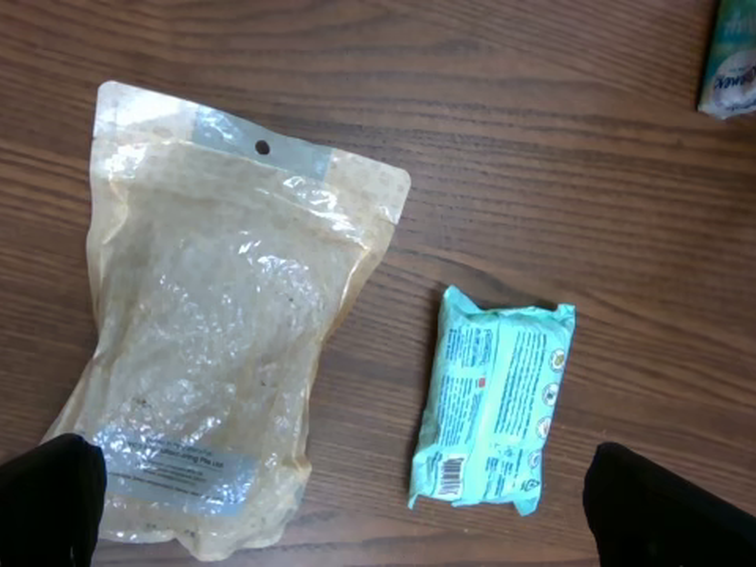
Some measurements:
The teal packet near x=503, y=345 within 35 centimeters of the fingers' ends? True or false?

True.

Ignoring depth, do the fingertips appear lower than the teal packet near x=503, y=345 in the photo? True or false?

True.

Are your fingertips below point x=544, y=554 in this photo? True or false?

False.

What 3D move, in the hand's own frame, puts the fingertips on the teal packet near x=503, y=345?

Right by 8.9 centimeters, then down by 7.8 centimeters, then forward by 16.2 centimeters.

